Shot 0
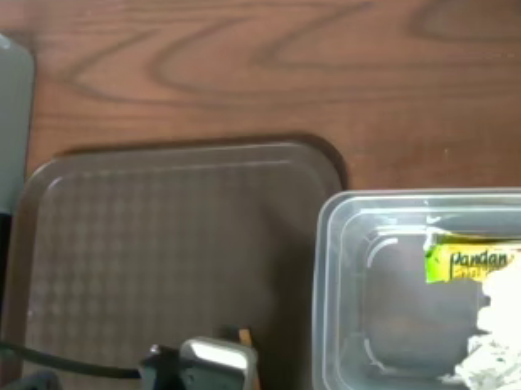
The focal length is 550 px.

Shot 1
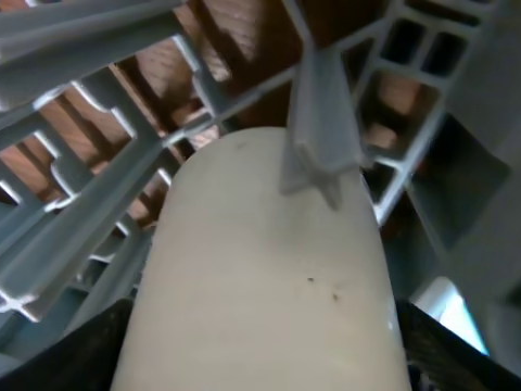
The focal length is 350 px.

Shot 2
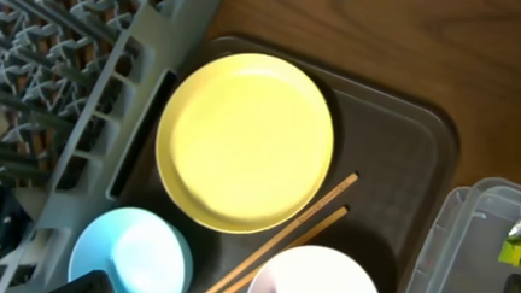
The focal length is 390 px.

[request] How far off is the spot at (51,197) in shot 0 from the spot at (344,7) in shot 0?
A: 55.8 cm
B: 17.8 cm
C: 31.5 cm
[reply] C
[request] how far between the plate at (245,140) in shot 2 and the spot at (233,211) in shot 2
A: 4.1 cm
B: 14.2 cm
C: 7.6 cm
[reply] C
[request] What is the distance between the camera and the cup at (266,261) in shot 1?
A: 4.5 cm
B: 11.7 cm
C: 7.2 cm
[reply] C
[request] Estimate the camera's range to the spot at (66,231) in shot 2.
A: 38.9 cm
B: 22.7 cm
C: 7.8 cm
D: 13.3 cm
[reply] A
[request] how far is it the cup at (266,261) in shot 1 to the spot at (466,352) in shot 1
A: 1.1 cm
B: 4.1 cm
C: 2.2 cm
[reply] B
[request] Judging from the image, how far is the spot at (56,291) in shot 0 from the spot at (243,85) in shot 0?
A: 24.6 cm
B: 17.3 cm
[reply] A
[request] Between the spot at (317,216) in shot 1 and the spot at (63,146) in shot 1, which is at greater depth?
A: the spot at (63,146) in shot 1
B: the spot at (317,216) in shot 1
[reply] A
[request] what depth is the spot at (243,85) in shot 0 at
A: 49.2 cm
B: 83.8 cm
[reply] A
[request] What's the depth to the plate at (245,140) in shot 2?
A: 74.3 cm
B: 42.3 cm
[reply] B
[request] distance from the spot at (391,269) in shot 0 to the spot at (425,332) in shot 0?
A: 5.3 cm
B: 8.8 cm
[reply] A
